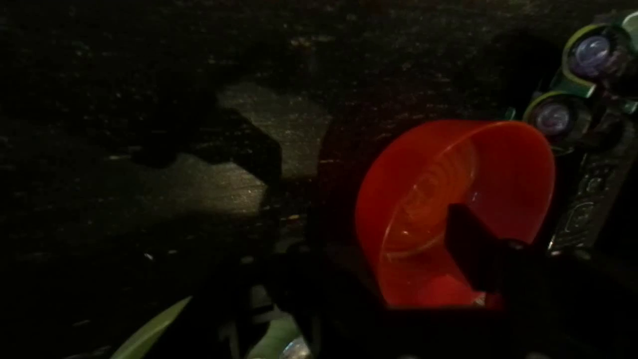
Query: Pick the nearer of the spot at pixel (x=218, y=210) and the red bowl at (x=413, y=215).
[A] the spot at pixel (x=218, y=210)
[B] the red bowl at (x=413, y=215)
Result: [A] the spot at pixel (x=218, y=210)
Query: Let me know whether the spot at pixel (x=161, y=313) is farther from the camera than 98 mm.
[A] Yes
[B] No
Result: [A] Yes
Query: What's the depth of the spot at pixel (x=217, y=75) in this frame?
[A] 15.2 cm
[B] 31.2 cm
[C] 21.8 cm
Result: [A] 15.2 cm
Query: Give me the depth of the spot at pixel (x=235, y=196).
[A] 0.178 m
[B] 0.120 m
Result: [A] 0.178 m
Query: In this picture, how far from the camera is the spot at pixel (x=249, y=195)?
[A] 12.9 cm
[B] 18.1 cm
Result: [B] 18.1 cm
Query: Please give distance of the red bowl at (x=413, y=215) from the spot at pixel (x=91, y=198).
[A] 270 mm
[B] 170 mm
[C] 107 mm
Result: [B] 170 mm
